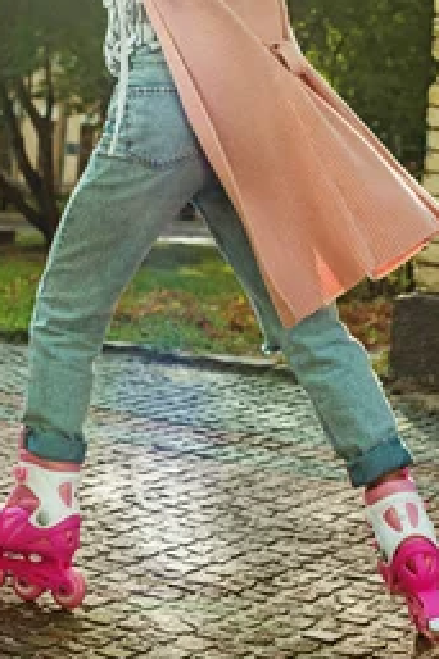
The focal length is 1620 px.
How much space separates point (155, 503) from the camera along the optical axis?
503 cm

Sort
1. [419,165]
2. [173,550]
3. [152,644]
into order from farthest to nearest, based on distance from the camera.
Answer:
[419,165]
[173,550]
[152,644]

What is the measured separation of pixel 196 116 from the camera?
3607mm

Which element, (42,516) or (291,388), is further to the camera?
(291,388)

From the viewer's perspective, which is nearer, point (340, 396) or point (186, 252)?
point (340, 396)

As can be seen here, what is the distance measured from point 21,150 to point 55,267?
645 inches

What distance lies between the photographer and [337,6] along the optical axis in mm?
17948

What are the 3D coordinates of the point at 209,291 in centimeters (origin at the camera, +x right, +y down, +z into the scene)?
(-10, -37, 1536)

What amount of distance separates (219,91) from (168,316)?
8.30m

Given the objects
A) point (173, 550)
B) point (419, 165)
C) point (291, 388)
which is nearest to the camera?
point (173, 550)

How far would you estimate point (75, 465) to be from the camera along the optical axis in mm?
3845

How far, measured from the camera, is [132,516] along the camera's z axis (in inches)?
190

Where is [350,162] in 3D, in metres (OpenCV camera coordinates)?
(0.31, -0.39, 3.78)

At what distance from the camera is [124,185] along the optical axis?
12.3ft

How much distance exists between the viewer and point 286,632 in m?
3.78

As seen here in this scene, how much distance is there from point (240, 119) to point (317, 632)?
46.8 inches

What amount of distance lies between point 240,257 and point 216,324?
7543 mm

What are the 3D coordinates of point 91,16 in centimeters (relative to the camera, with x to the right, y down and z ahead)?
(-151, -369, 1882)

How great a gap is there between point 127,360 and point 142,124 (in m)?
5.37

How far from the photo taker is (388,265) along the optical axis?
12.4 ft

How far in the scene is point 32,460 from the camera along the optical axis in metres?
3.81

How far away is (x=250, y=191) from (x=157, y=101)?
0.31 meters

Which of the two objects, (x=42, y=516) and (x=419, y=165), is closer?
(x=42, y=516)
